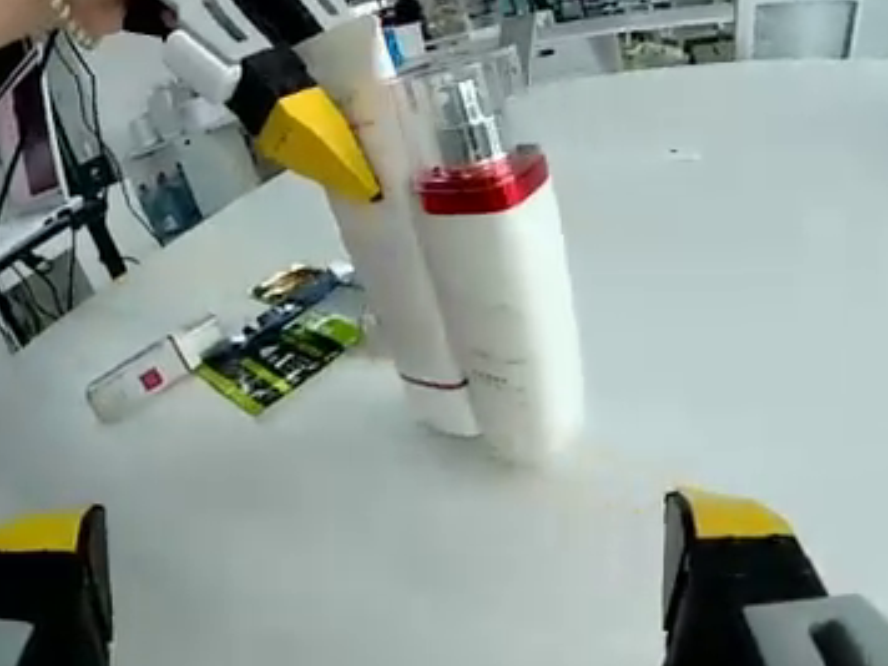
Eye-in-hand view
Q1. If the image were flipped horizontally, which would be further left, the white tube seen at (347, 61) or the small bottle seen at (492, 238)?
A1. the small bottle

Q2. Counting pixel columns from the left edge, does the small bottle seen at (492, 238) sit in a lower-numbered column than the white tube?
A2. no

